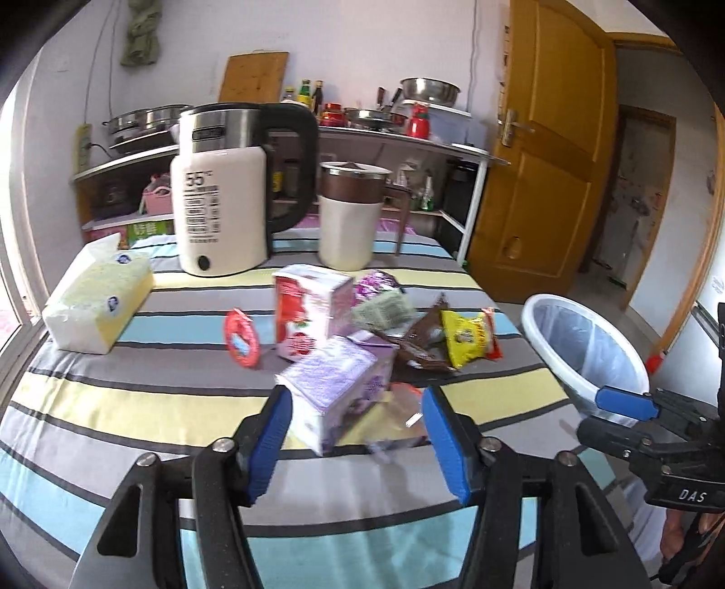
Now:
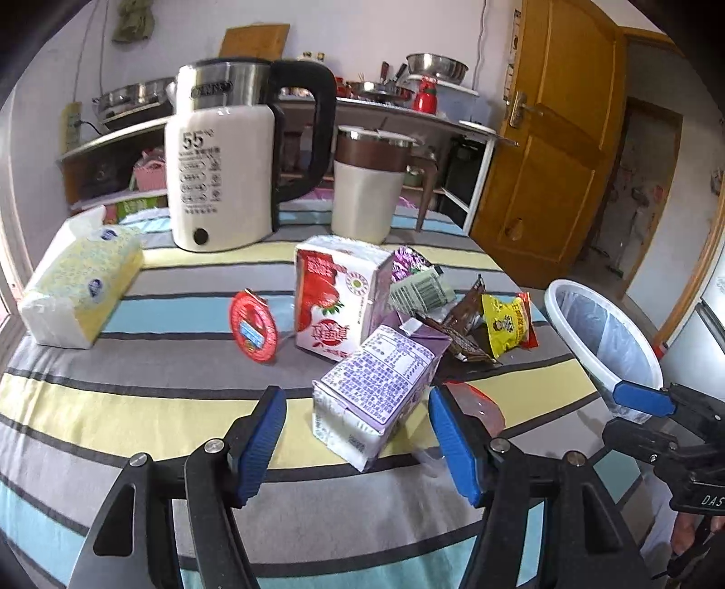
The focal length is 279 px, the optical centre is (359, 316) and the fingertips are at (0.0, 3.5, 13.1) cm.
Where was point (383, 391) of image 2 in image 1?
[327, 383]
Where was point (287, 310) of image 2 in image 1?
[271, 326]
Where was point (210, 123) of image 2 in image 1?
[209, 164]
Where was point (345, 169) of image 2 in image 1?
[328, 202]
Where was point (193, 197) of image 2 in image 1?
[196, 229]
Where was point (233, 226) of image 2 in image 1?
[232, 254]
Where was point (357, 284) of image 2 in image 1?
[319, 303]
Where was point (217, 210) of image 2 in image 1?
[217, 240]
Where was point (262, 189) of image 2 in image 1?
[256, 221]
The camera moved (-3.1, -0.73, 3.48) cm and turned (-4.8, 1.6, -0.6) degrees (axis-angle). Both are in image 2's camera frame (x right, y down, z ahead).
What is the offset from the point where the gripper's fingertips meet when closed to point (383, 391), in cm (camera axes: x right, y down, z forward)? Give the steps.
Match in image 1: (327, 383)
Lens distortion: small
Without the rotation = (327, 383) rotated by (4.8, -1.6, 0.6) degrees = (319, 359)
Parallax in x = 319 − 383 = -64 px
Pixels from centre = 319 − 359 = -40 px
Depth = (focal length × move right − pixels from centre × move ahead) / parallax = (279 × (-3.1) − (-40) × 3.48) / (-64) = (-864.9 − (-139.2)) / (-64) = -725.7 / (-64) = 11.3 cm
Right of the camera = (x − centre x) × depth / focal length = (383 − 359) × 11.3 / 279 = 1.0 cm
Down from the camera = (y − centre y) × depth / focal length = (391 − 316) × 11.3 / 279 = 3.0 cm
Offset = (right, down, depth) − fingertips = (1.0, 3.0, 11.3) − (0.0, 3.5, 13.1) = (1.0, -0.5, -1.8) cm
Between the fingers? yes
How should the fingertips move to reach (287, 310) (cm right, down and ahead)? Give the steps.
Match in image 1: (271, 326)
Lens distortion: too large to triangulate
Depth by eye ≈ 22.1 cm
Right of the camera = (x − centre x) × depth / focal length = (287 − 359) × 22.1 / 279 = -5.7 cm
Down from the camera = (y − centre y) × depth / focal length = (310 − 316) × 22.1 / 279 = -0.5 cm
Offset = (right, down, depth) − fingertips = (-5.7, -0.5, 22.1) − (0.0, 3.5, 13.1) = (-5.7, -4.0, 9.0) cm
Between the fingers? no
